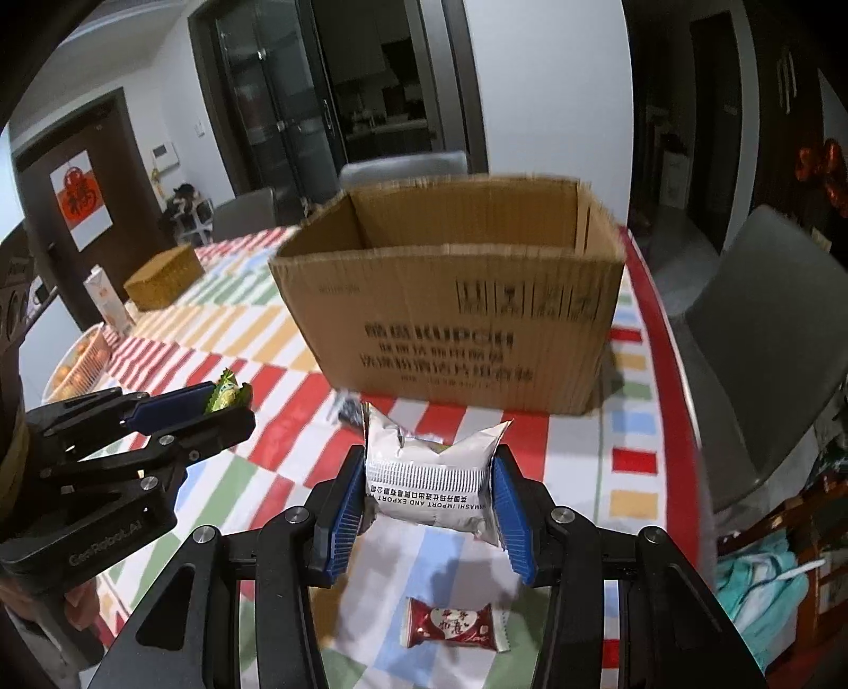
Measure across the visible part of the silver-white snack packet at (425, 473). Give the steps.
True size ≈ 4.1 cm
Opposite edges: (365, 466), (490, 482)
Size in pixels = √((490 - 365)² + (482 - 466)²) = 126 px
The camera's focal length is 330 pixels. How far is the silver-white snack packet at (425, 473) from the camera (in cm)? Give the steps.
Distance = focal length · true size / size in pixels = 330 · 4.1 / 126 = 10.7 cm
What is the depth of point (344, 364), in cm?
26.9
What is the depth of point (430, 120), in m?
1.265
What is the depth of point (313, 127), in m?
1.286
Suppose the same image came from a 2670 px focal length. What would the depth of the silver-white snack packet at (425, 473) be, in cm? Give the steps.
Distance = focal length · true size / size in pixels = 2670 · 4.1 / 126 = 86.9 cm
